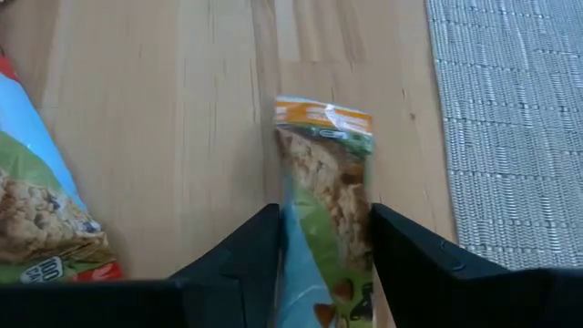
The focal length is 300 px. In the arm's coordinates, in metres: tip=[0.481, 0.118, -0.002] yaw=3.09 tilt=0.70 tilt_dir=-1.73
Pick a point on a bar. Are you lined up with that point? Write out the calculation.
Bar: pixel (324, 182)
Spot straight below the gripper: (325, 215)
Gap right in the image ~ -0.004 m
Gap up in the image ~ 0.006 m
Image right, in the arm's axes = (cos(yaw), sin(yaw)) = (cos(3.09), sin(3.09)) = (-0.999, 0.052)
Image up, in the arm's axes = (-sin(yaw), cos(yaw)) = (-0.052, -0.999)
Move = gap right * image right + gap up * image up = -0.004 * (-0.999, 0.052) + 0.006 * (-0.052, -0.999) = (0.004, -0.006) m
Goal = tip + move = (0.481, 0.118) + (0.004, -0.006) = (0.485, 0.112) m
Distance to move = sqrt(0.004**2 + (-0.006)**2) = 0.007 m
Lined up (within 0.02 m)? 0.007 < 0.02, so yes
